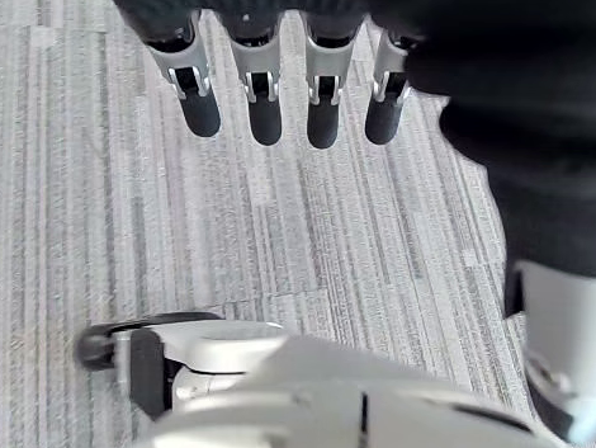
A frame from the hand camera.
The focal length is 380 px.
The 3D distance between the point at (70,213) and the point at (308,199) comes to 36.9 centimeters.
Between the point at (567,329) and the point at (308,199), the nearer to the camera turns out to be the point at (567,329).
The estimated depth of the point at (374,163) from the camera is 76.4 centimeters.
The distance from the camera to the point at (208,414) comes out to 13.2 centimeters.
